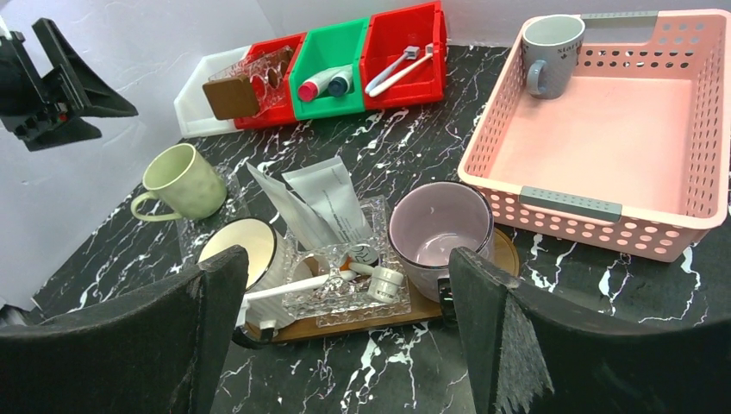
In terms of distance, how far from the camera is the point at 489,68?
0.589m

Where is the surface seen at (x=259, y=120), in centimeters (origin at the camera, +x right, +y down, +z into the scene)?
(-18.1, -15.3, 63.1)

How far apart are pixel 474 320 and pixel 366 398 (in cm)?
28.6

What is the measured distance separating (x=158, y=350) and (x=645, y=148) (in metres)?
0.506

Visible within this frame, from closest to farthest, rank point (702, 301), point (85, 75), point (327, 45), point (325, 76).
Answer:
point (702, 301) → point (85, 75) → point (325, 76) → point (327, 45)

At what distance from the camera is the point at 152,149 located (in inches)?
28.37

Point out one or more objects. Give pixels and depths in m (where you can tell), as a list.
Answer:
- small white tube (386, 283): 0.279 m
- dark wooden tray (362, 326): 0.377 m
- lilac mug (440, 228): 0.379 m
- white toothbrush (285, 289): 0.316 m
- cream mug (236, 242)

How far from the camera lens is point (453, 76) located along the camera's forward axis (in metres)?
0.604

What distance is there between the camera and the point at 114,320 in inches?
2.89

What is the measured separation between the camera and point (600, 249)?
373 millimetres

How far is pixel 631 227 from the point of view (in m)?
0.317

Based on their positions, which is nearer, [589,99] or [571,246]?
[571,246]

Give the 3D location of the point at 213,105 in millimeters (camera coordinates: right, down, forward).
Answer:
(-243, -167, 591)

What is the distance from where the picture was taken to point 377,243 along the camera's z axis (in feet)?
1.087

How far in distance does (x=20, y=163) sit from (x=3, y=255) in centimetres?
14.9

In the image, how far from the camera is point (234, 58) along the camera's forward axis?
2.413ft

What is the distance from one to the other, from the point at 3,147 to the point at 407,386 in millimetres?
661

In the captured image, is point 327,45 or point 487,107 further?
point 327,45
